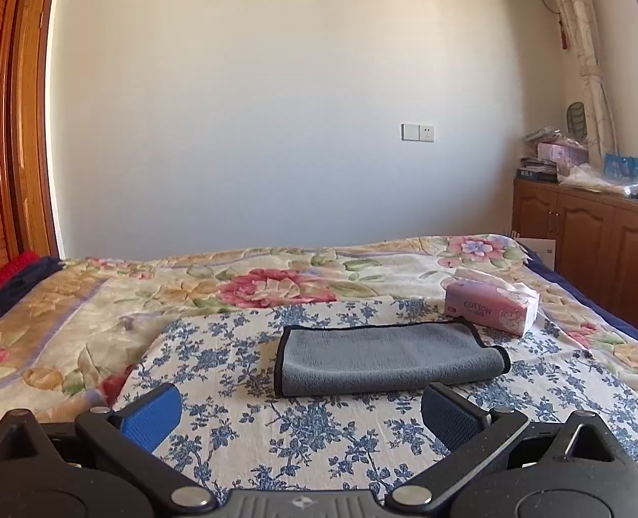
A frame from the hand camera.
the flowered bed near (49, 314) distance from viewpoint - 61.2 centimetres
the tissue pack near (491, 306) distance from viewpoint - 57.2 centimetres
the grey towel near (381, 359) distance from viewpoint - 47.6 centimetres
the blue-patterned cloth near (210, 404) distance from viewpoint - 39.3 centimetres
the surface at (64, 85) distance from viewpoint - 151.3 centimetres
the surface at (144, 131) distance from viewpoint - 165.4 centimetres
